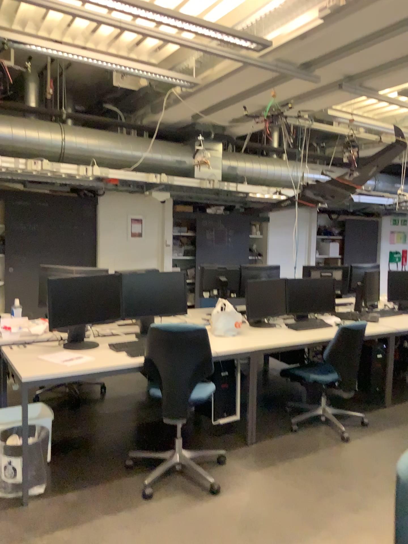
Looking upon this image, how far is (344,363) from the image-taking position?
357cm

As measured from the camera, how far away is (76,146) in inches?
182

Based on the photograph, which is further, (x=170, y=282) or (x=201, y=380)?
(x=170, y=282)

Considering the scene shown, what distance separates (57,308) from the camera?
118 inches

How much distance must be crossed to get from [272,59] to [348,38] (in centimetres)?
54

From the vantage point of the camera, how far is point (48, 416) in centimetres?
308

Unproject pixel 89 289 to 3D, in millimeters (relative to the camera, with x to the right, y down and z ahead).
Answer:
(-813, 131, 3188)

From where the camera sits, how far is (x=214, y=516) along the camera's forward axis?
96.8 inches

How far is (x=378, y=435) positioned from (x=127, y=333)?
2116mm

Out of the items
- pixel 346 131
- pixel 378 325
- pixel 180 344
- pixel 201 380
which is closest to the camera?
pixel 180 344

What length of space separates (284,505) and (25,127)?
4007mm

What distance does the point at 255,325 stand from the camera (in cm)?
417

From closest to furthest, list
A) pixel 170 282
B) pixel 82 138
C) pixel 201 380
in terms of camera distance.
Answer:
pixel 201 380
pixel 170 282
pixel 82 138

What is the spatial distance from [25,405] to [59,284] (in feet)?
2.84

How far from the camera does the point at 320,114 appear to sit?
419cm

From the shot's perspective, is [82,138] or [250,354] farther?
[82,138]

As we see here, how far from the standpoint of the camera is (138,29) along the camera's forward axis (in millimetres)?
2898

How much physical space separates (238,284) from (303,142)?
1596mm

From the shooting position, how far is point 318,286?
4.50 m

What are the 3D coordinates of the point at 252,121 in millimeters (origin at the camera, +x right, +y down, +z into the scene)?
(522, -1623, 4930)

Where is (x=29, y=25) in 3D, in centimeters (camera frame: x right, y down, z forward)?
(-128, -179, 332)

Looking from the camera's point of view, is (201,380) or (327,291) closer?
(201,380)

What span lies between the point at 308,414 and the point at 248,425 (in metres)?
0.66
